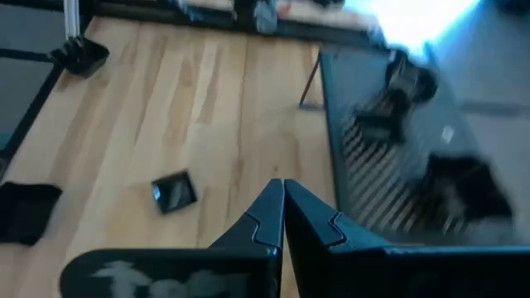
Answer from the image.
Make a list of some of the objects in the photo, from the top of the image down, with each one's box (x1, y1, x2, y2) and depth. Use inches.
- black robotic device: [354, 49, 438, 144]; 16.3 in
- black metal bracket: [299, 53, 324, 110]; 23.1 in
- small black square object: [152, 171, 197, 214]; 17.6 in
- black cloth: [0, 182, 62, 246]; 15.7 in

